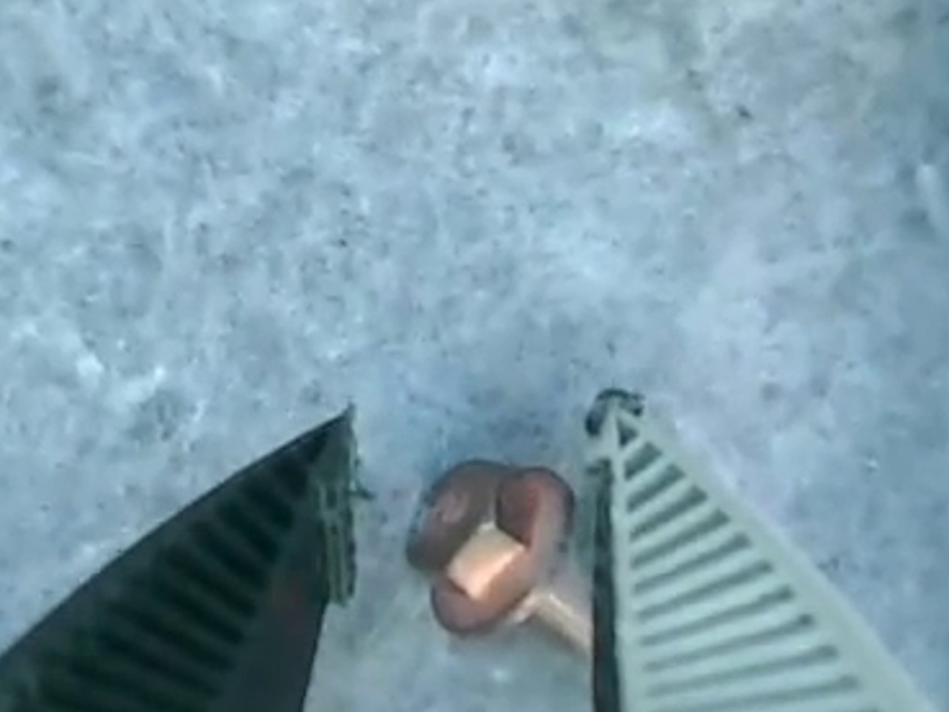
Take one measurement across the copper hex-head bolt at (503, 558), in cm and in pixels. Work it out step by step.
True span: about 1.7 cm
Edge pixels: (495, 627), (514, 469)
Span in the image = sqrt((514 - 495)^2 + (627 - 469)^2) = 159 px
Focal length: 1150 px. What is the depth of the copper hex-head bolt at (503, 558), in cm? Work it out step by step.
Depth = focal length * true span / span in the image = 1150 * 1.7 / 159 = 12.3 cm
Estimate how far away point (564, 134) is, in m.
0.12
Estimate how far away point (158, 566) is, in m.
0.10
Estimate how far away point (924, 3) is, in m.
0.12
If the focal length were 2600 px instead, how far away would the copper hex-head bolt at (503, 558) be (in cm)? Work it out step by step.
Depth = focal length * true span / span in the image = 2600 * 1.7 / 159 = 27.8 cm
